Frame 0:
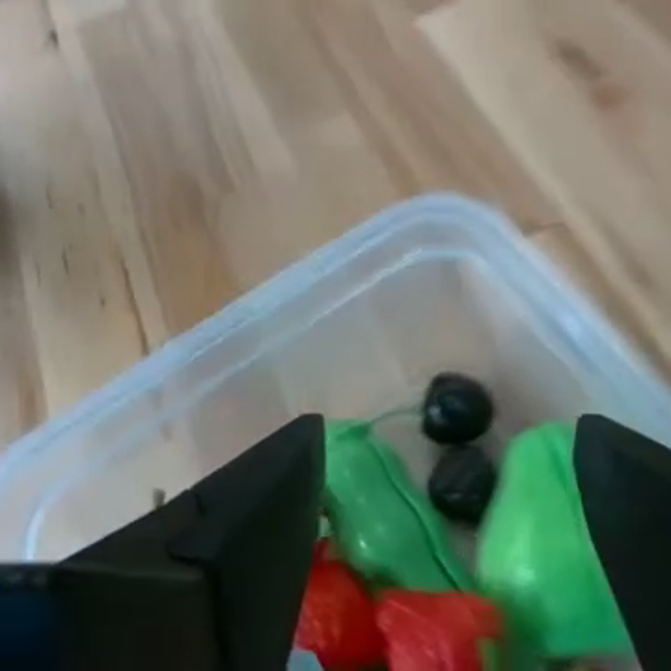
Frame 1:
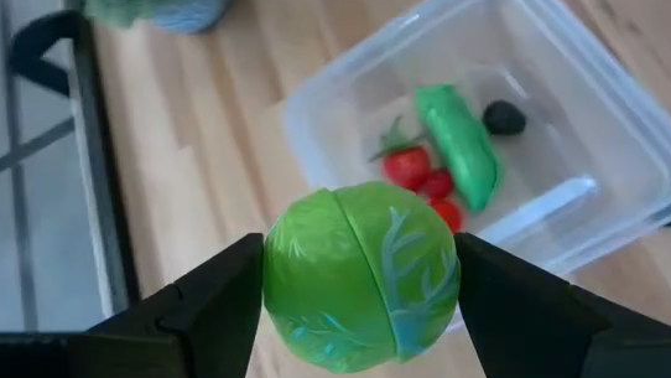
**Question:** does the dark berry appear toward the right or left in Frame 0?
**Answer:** right

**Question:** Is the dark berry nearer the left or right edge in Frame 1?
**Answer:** right

